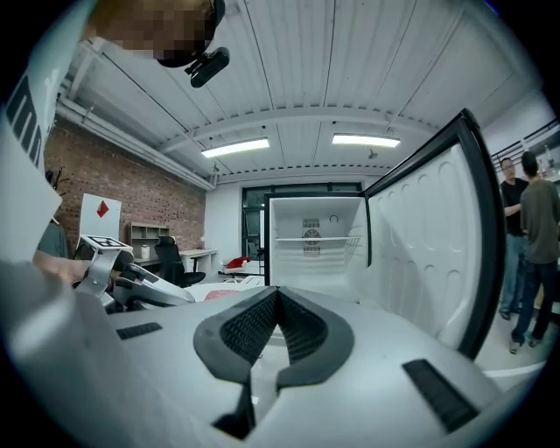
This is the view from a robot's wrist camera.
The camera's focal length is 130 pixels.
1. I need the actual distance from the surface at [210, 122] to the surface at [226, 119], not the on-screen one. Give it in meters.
Somewhere around 0.281 meters.
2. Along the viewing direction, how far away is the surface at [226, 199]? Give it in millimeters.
About 3464 millimeters from the camera.
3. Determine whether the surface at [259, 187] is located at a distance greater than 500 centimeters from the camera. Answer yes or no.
No.
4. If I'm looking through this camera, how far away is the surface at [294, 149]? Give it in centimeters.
About 247.6 centimeters from the camera.
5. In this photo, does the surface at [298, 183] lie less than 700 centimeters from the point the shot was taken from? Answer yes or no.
Yes.
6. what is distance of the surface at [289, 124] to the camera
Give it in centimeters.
Roughly 181.8 centimeters from the viewpoint.
